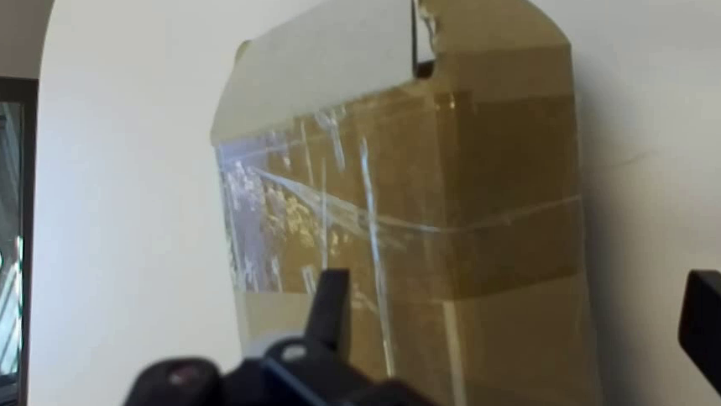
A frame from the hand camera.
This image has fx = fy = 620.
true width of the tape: 5.9 centimeters
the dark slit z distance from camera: 17.1 centimeters
